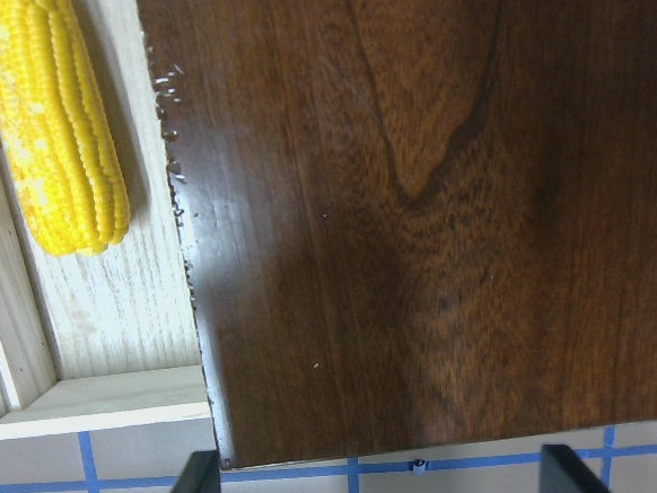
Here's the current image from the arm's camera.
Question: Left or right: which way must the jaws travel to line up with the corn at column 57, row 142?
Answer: Left!

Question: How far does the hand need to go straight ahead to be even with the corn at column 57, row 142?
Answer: 0.102 meters or so.

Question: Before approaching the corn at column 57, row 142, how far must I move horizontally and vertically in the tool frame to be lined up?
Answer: Move the gripper 0.146 meters left and 0.108 meters up.

